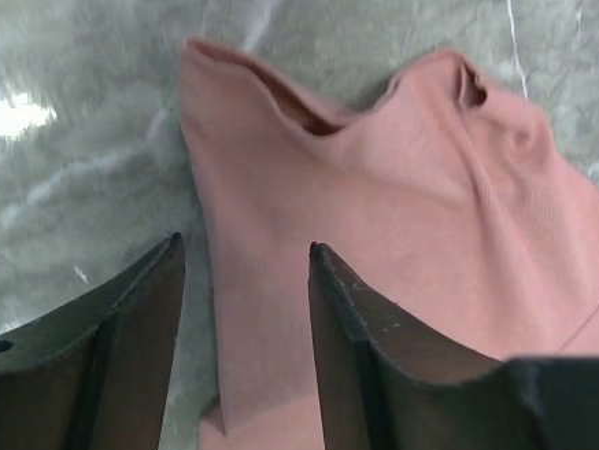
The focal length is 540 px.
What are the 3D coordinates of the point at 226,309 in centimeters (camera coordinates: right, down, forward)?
(-2.7, 3.0, 19.6)

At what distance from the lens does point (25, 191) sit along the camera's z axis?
16.3 centimetres

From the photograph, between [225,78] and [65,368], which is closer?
[65,368]

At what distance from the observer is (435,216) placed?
0.219 metres

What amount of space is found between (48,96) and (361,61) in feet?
0.354

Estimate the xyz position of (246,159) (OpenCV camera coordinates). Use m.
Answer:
(-0.018, -0.022, 0.182)

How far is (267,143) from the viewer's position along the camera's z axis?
7.18 inches

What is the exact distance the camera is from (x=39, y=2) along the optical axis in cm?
15.2

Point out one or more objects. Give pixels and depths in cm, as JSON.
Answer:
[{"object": "sleeve", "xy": [406, 228], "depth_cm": 21.6}, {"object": "table", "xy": [10, 21], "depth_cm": 15.0}]

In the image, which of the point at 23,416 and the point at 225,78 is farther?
the point at 225,78

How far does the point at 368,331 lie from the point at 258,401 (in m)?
0.135

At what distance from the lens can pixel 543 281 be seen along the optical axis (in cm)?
24.6

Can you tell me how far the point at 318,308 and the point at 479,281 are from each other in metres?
0.132

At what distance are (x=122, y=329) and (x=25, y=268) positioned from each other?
99mm

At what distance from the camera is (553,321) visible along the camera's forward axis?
252 millimetres

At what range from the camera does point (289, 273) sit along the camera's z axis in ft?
0.663

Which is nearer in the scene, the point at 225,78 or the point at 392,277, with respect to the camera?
the point at 225,78

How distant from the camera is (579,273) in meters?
0.247
